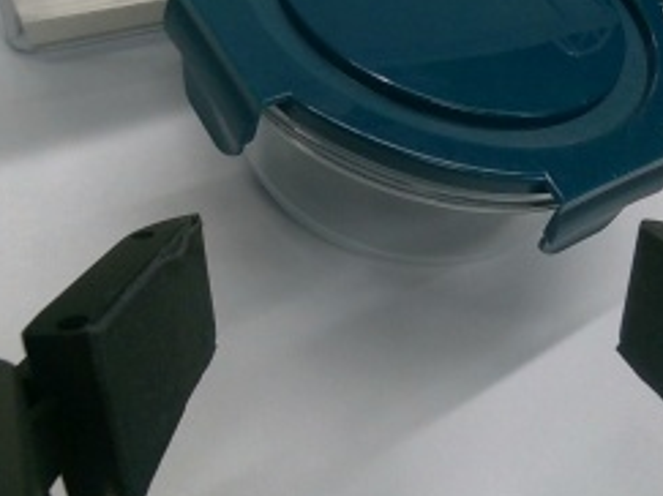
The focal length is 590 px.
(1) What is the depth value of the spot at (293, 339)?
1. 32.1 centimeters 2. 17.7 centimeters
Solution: 2.
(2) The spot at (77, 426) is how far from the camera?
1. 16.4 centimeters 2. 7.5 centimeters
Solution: 2.
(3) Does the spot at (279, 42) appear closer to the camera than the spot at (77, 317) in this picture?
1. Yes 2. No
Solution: 2.
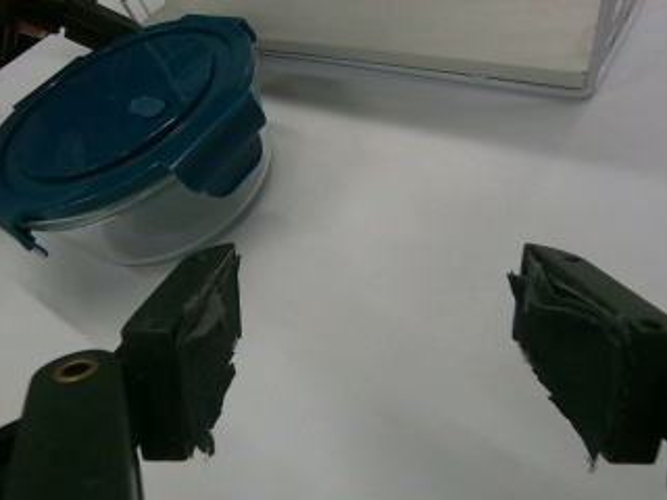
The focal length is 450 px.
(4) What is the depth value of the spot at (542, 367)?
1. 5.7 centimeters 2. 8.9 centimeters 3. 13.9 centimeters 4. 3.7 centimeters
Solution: 2.
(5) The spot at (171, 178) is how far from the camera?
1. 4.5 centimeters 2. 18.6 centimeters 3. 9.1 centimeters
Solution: 2.
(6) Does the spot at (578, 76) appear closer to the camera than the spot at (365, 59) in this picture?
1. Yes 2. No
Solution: 1.
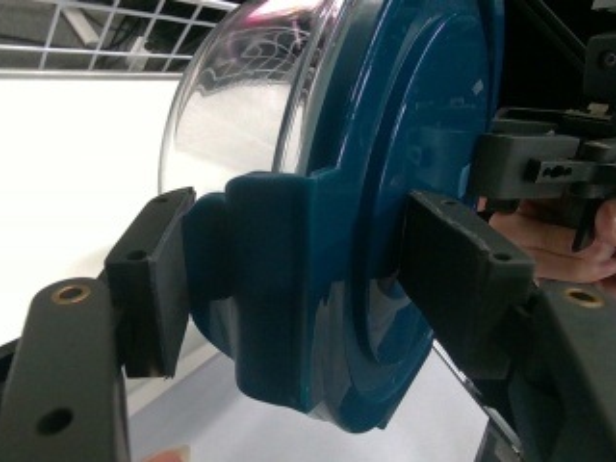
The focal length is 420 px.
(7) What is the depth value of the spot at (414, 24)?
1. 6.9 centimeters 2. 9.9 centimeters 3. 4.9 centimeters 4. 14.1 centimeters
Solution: 2.
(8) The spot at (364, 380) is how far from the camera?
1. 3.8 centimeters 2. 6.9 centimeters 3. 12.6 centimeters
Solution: 3.
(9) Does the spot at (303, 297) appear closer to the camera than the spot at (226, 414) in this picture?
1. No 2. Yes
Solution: 2.
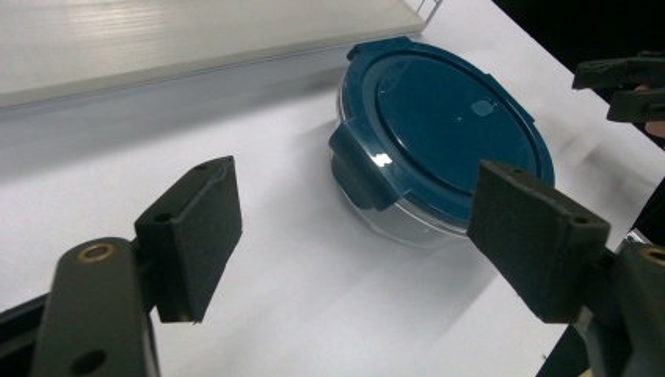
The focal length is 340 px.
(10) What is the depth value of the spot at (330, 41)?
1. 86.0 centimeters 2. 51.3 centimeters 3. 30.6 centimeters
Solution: 3.
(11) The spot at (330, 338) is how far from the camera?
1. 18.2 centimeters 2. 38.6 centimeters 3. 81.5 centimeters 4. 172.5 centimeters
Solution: 1.
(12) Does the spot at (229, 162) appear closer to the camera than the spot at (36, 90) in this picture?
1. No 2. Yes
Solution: 2.
